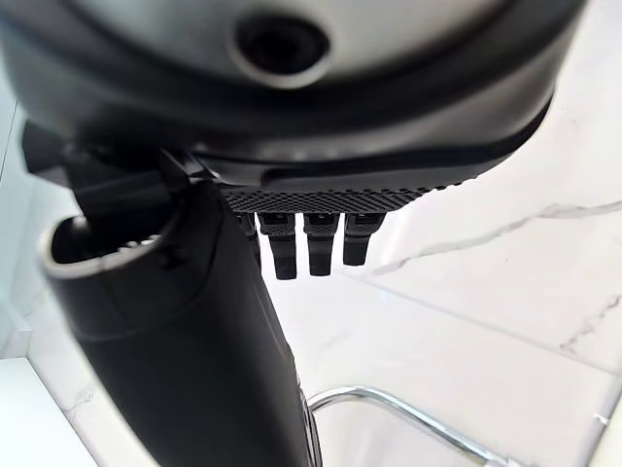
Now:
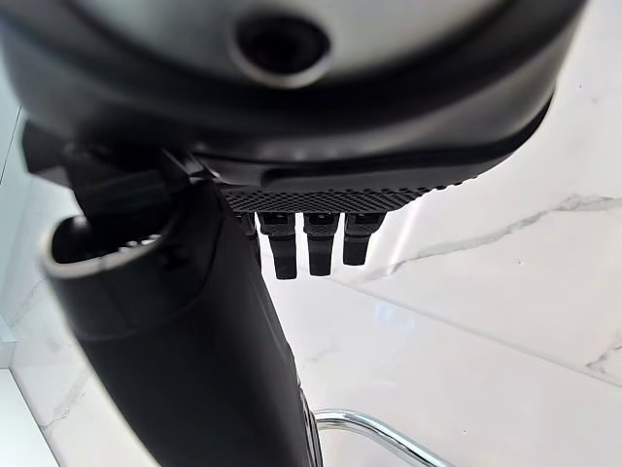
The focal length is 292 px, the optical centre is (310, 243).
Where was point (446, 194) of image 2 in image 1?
[445, 195]
